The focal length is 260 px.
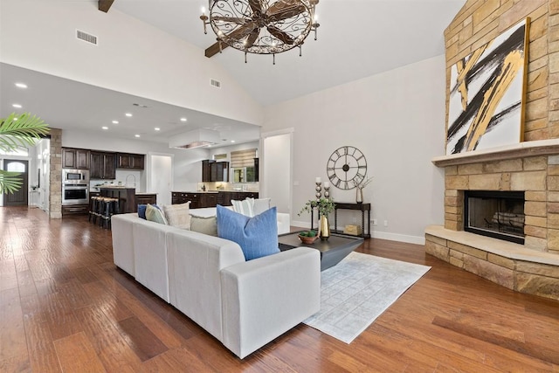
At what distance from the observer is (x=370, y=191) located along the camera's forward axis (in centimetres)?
530

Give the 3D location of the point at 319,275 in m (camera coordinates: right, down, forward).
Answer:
(0.33, 0.73, 2.14)

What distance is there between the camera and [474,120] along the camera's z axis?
11.4 ft

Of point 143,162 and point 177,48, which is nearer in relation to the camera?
point 177,48

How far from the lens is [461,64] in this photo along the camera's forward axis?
3.80m

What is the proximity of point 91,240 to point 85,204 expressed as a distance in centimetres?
483

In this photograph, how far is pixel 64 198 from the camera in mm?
8328

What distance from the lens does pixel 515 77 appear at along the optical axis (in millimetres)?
2941

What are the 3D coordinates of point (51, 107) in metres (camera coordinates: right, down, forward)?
(-4.89, -1.70, 5.56)

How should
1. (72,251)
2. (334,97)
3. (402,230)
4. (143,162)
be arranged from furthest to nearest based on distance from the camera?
(143,162) > (334,97) > (402,230) > (72,251)

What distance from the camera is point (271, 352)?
1710 mm

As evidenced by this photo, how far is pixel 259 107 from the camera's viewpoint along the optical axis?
7.24 meters

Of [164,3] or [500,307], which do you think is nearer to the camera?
[500,307]

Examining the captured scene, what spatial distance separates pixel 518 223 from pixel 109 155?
11044 millimetres

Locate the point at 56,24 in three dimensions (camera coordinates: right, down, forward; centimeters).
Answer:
(-333, -241, 387)

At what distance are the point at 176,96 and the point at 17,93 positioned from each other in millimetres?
2764

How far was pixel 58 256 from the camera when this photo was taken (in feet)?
12.6

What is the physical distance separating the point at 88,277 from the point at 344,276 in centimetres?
300

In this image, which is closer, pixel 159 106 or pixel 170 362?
pixel 170 362

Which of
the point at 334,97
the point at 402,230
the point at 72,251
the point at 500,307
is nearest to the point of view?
the point at 500,307

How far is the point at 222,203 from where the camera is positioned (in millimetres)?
9297

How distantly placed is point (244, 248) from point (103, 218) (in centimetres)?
623

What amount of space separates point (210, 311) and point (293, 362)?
645mm
